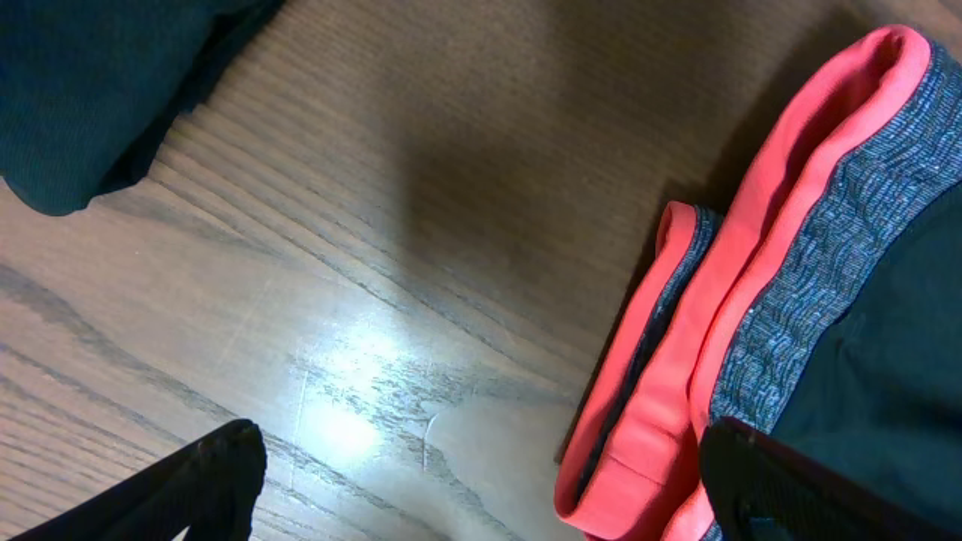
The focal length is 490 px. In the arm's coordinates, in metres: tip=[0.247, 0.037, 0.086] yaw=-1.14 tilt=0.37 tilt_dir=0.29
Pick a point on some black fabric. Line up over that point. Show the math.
Black fabric: pixel (111, 62)
Spot straight below the gripper: (468, 332)
Error right in the image ≈ -0.107 m
Error up in the image ≈ 0.089 m
Image right, in the arm's axes = (cos(yaw), sin(yaw)) = (cos(-1.14), sin(-1.14)) = (0.418, -0.909)
Image up, in the arm's axes = (-sin(yaw), cos(yaw)) = (0.909, 0.418)
Move = error right · image right + error up · image up = -0.107 · (0.418, -0.909) + 0.089 · (0.909, 0.418) = (0.036, 0.134) m
New position = tip + move = (0.247, 0.037) + (0.036, 0.134) = (0.283, 0.171) m
Distance to move = √(0.036² + 0.134²) = 0.139 m
Lined up to begin with (within 0.02 m)? 0.139 ≥ 0.02, so no
